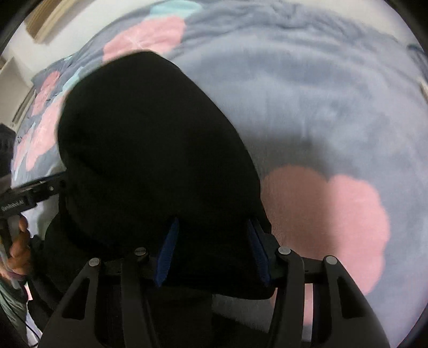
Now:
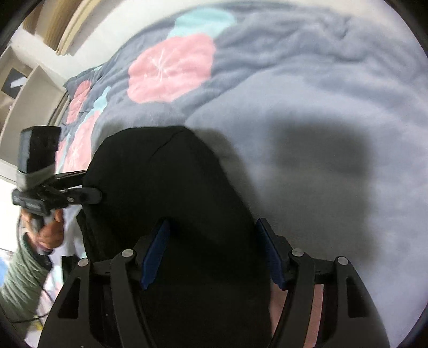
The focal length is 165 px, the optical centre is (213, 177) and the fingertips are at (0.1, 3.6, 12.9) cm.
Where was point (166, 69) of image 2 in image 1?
[140, 43]
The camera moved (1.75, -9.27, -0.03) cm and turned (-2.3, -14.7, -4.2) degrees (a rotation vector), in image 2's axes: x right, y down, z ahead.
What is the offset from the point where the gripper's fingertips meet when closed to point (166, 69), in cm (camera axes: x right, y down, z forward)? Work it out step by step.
Same point in image 1: (140, 43)
Lens distortion: too large to triangulate
Depth by eye ≈ 23.3 cm
Right of the camera ≈ -8.2 cm
Down from the camera ≈ -18.8 cm
From the fingertips = (right, down, depth) − fingertips = (-8.2, -18.8, 23.3) − (0.1, 3.6, 12.9) = (-8.3, -22.4, 10.4) cm
Is that point where the fingertips would close? no
